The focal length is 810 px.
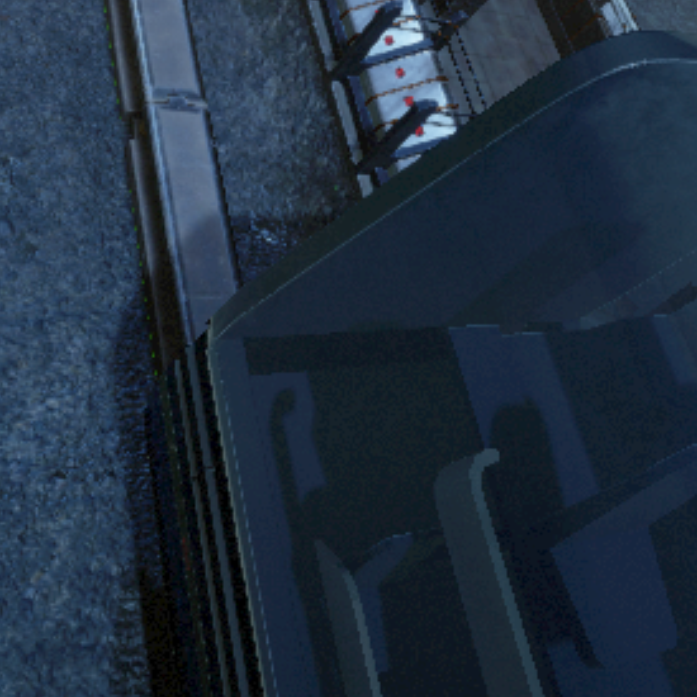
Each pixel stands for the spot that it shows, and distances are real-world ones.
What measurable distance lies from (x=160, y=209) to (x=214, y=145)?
3.23ft

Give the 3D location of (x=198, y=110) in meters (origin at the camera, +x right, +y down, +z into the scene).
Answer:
(-1.58, -2.52, 8.13)

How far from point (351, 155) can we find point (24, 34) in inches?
152

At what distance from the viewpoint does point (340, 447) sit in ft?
18.0

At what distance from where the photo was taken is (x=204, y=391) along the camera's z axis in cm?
475

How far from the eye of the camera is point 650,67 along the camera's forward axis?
2714mm

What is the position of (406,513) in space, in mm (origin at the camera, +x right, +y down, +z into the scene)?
(345, 1011, 5583)

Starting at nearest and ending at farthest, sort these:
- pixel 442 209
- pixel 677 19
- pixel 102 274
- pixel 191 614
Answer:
pixel 442 209
pixel 191 614
pixel 102 274
pixel 677 19

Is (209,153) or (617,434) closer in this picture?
(617,434)

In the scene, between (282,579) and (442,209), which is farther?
(282,579)

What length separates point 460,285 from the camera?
4.53 metres

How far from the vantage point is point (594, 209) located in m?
3.89

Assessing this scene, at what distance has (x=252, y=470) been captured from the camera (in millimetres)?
4311

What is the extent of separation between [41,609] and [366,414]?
3154 mm

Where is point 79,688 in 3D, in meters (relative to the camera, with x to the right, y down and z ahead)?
(-2.10, 2.55, 6.63)

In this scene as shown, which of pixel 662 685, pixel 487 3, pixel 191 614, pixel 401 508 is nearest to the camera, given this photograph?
pixel 662 685

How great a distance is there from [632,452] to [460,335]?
3.81 feet

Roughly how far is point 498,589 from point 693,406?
1.88 m

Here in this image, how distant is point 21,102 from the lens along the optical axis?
793 cm

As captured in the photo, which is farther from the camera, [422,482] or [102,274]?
[102,274]

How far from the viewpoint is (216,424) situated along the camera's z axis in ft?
15.1

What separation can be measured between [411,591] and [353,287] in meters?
2.20

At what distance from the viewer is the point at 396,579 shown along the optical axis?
16.1 ft
